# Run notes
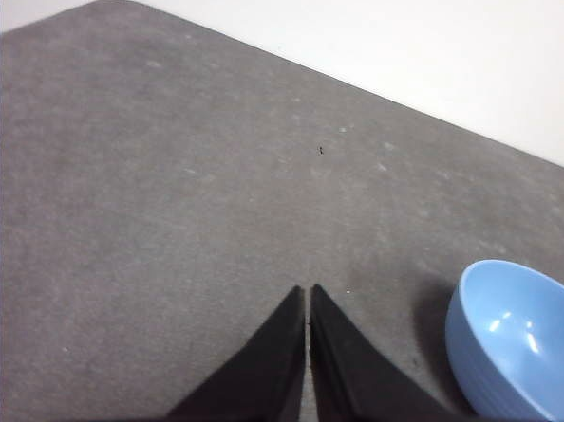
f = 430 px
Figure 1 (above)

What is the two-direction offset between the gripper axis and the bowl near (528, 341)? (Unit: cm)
right 15.8 centimeters, down 13.7 centimeters
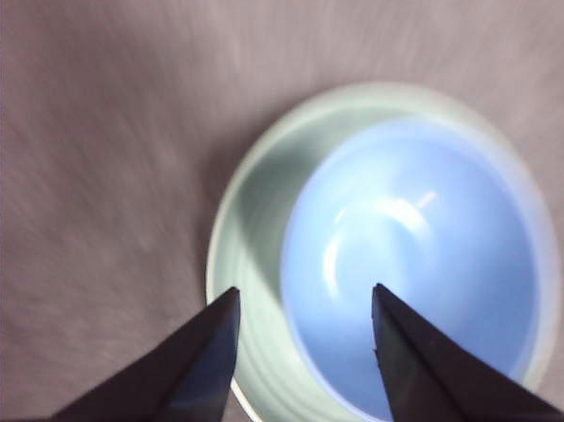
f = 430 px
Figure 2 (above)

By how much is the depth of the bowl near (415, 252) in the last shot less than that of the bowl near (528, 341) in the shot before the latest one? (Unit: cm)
5.6 centimeters
